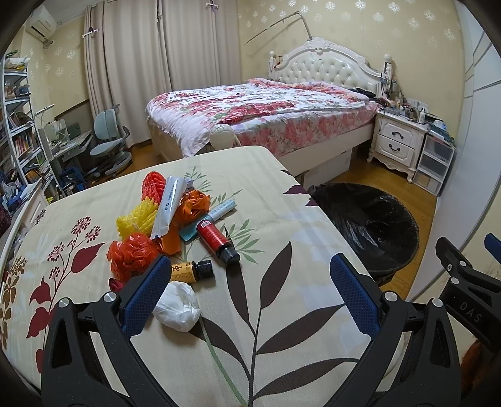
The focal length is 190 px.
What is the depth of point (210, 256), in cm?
22.3
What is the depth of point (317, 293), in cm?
17.9
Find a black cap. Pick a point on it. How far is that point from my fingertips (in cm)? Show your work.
Where the fingertips would meet: at (250, 252), depth ≈ 13.1 cm
Black cap: at (228, 253), depth ≈ 20.5 cm
Forward = object depth - fingertip depth = 20.5 - 13.1 = 7.4 cm
Right of the fingertips ≈ -2.4 cm
Down from the fingertips ≈ 2.1 cm
Distance = √(forward² + right² + down²) = √(7.4² + (-2.4)² + 2.1²) = 8.1 cm
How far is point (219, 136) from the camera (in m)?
0.64
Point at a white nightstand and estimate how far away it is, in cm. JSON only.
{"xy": [397, 140], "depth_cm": 132.7}
